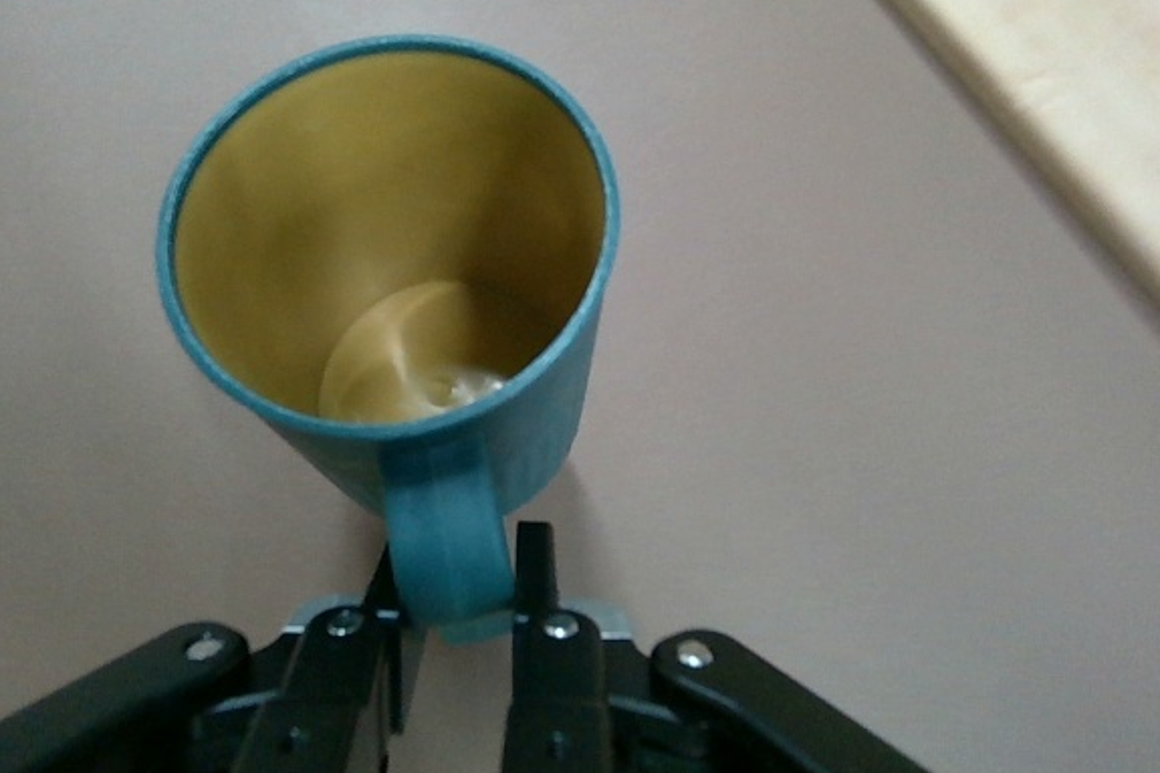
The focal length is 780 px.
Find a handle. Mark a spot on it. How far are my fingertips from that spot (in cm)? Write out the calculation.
Where the fingertips would meet: at (471, 596), depth ≈ 16.4 cm
Handle: at (448, 549), depth ≈ 12.1 cm
Ahead = object depth − fingertip depth = 12.1 − 16.4 = -4.3 cm
Right of the fingertips ≈ -0.1 cm
Down from the fingertips ≈ -2.4 cm
Total distance = √(ahead² + right² + down²) = √((-4.3)² + (-0.1)² + (-2.4)²) = 4.9 cm
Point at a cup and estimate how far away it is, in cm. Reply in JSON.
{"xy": [386, 243], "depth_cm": 19.9}
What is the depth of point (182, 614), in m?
0.246
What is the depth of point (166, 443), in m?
0.266
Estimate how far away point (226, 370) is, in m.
0.134
